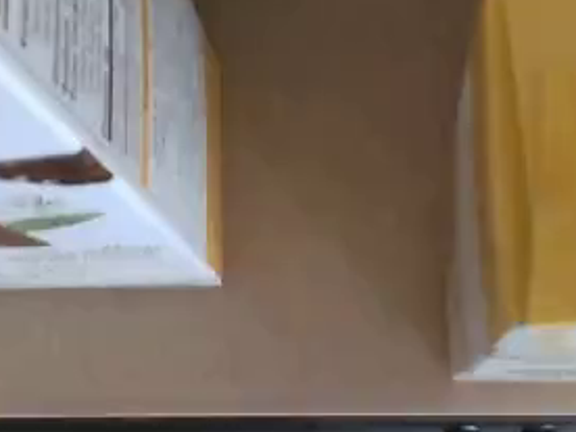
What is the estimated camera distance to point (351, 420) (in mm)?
289

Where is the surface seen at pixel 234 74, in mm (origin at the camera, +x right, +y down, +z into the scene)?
(-12, -33, 294)

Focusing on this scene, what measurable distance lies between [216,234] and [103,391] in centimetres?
4.4

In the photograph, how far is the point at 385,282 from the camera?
0.926 feet

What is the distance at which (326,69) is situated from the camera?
0.293 m

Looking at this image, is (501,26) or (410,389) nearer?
(501,26)

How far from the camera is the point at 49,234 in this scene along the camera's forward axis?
0.211 meters

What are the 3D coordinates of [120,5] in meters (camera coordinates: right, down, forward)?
(-0.023, -0.029, 0.181)

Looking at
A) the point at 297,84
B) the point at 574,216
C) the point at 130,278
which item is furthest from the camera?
the point at 297,84

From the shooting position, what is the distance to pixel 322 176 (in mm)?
288

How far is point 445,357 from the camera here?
0.278 m

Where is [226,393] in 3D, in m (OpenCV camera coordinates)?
(-0.014, 0.040, 0.281)

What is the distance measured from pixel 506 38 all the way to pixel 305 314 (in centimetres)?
13.8

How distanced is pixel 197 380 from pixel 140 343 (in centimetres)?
1.5

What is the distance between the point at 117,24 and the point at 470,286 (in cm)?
7.1

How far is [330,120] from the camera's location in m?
0.290

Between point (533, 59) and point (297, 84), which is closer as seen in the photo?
point (533, 59)

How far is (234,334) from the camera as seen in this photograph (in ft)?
0.929

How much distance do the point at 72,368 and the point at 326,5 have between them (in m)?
0.101

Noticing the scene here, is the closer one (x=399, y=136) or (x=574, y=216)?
(x=574, y=216)

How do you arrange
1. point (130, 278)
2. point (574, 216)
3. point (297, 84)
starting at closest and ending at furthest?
point (574, 216)
point (130, 278)
point (297, 84)

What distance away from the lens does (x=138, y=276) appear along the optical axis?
0.872 ft

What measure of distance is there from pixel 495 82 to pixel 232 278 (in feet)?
0.457
